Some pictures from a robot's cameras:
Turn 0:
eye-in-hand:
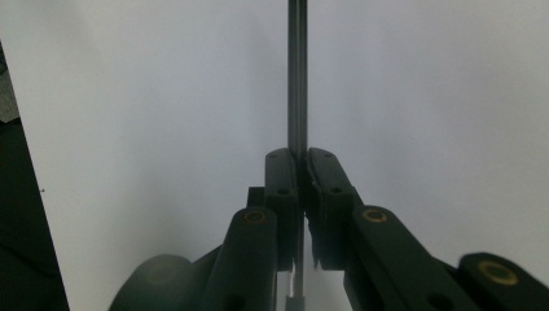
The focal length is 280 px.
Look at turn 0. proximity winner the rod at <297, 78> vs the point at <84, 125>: the rod at <297, 78>
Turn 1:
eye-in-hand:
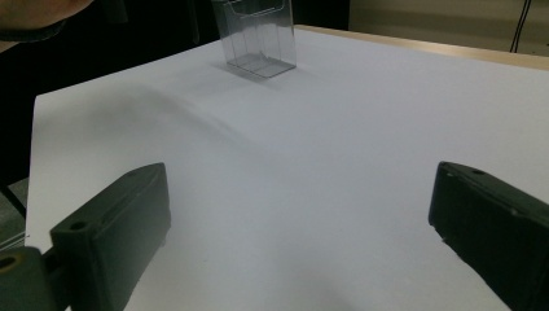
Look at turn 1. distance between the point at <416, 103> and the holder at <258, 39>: 210 mm
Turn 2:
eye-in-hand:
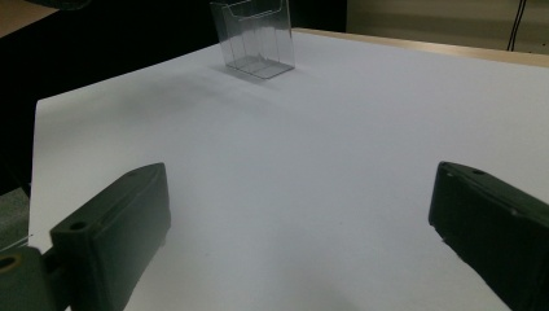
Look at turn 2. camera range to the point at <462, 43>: 1251 mm
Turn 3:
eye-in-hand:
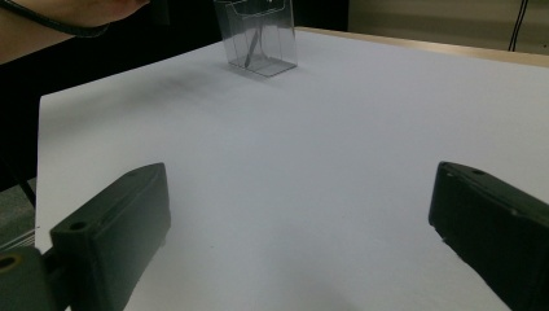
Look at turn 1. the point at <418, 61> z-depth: 373 mm
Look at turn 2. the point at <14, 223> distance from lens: 1292 mm
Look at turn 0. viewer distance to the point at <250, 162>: 171 mm
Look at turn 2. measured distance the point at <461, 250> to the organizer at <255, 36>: 354 mm
